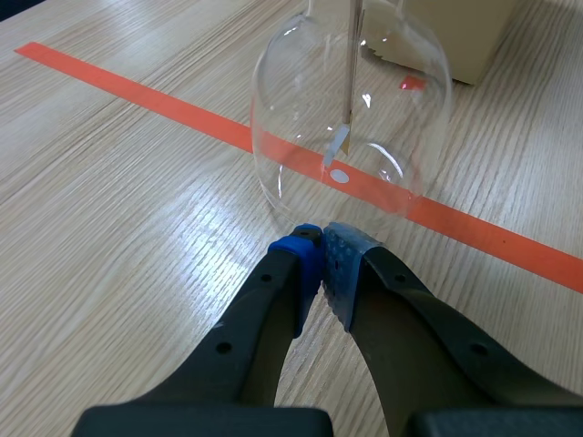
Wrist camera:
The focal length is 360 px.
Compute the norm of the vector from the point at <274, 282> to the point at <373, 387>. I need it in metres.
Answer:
It's about 0.08 m.
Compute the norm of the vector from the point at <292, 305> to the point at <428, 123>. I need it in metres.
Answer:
It's about 0.18 m.
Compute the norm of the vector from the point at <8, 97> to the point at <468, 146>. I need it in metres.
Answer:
It's about 0.33 m.
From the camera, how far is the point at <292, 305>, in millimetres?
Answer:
It's roughly 117 mm from the lens.
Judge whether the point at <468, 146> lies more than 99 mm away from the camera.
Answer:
Yes.
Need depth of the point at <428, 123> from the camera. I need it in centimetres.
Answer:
It's 24 cm away.
